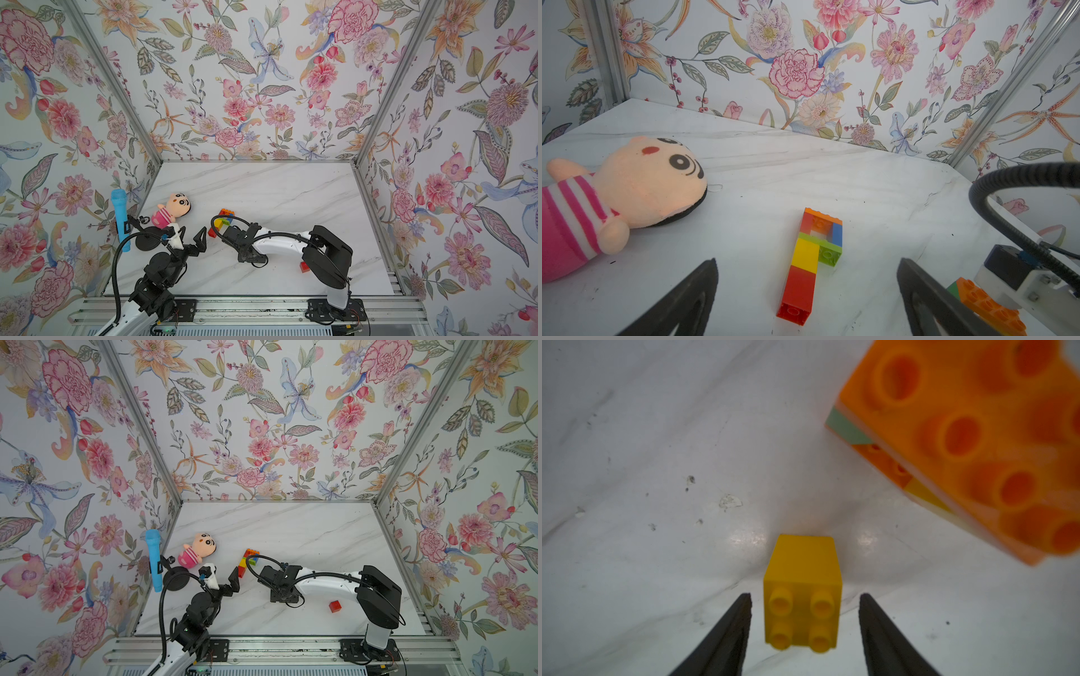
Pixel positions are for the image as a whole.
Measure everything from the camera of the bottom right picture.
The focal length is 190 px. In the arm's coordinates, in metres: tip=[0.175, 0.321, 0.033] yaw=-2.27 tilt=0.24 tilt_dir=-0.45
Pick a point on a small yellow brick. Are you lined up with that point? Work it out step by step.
Small yellow brick: at (802, 593)
Where the gripper would land: (806, 608)
Offset right in the image ~ 0.000 m
Offset up in the image ~ 0.022 m
Image right, in the arm's axes = (cos(yaw), sin(yaw)) = (cos(-2.27), sin(-2.27)) = (-0.644, -0.765)
Image up, in the arm's axes = (-sin(yaw), cos(yaw)) = (0.765, -0.644)
Move = offset right * image right + offset up * image up = 0.000 * (-0.644, -0.765) + 0.022 * (0.765, -0.644) = (0.017, -0.014) m
New position = tip + move = (0.175, 0.321) + (0.017, -0.014) = (0.192, 0.307) m
Distance to move = sqrt(0.017**2 + (-0.014)**2) = 0.022 m
Lined up (within 0.02 m)? 0.022 >= 0.02, so no
